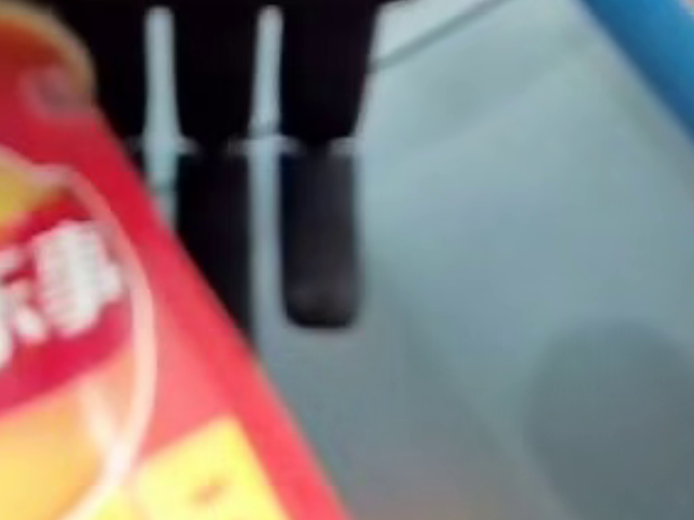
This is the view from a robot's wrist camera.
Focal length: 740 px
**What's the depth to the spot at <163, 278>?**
The spot at <163, 278> is at a depth of 83 millimeters.

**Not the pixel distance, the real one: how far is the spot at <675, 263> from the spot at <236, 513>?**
Straight-line distance, the spot at <675, 263> to the spot at <236, 513>: 271 millimeters.

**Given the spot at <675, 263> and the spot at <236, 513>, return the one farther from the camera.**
Out of the spot at <675, 263> and the spot at <236, 513>, the one further from the camera is the spot at <675, 263>.

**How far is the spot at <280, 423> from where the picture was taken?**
In this image, the depth of the spot at <280, 423> is roughly 92 millimeters.

